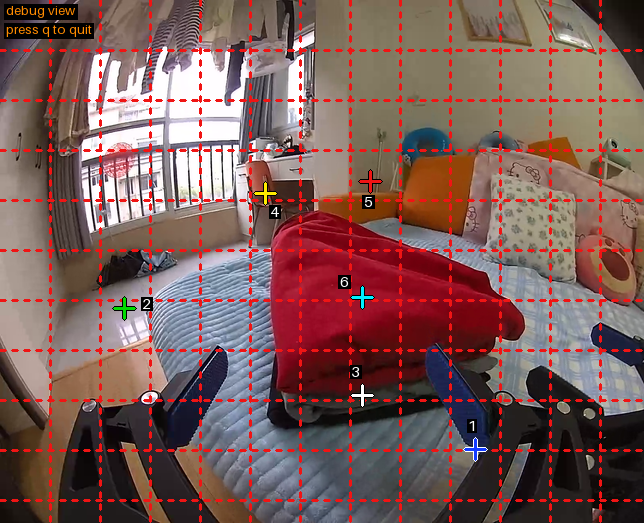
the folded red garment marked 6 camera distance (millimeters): 215
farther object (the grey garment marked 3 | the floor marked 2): floor
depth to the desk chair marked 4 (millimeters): 1859
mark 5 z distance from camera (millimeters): 1418
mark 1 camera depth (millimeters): 174
